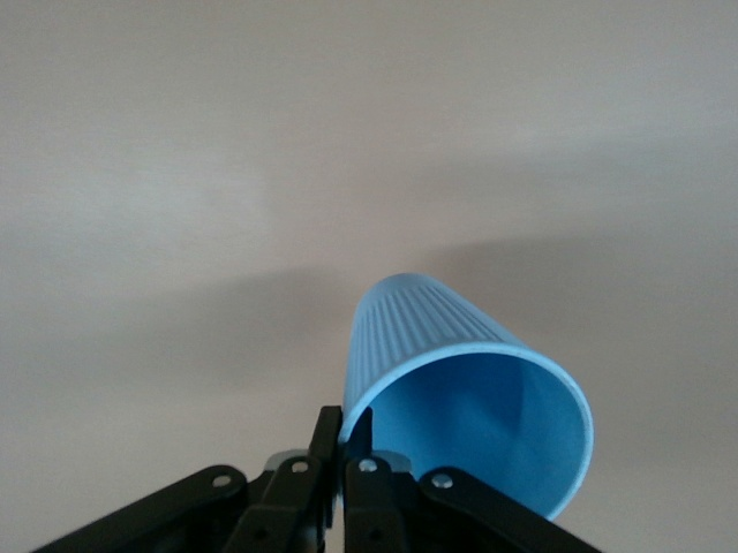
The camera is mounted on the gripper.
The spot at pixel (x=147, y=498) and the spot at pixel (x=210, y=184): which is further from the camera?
The spot at pixel (x=210, y=184).
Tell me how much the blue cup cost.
I can't tell its price from the photo.
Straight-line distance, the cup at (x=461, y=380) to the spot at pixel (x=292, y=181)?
19.0 cm.
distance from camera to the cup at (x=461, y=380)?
22.2 cm.
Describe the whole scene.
A black gripper with metal screws holds a light blue cup by its rim, with the cup's open end tilted toward the camera. The outside of the cup has ridges, and the inside looks smooth. Behind it is a plain greyish-beige surface with soft shadows and nothing else on it.
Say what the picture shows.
It shows a black gripper pinching the rim of a ribbed light blue cup against a plain, pale background.
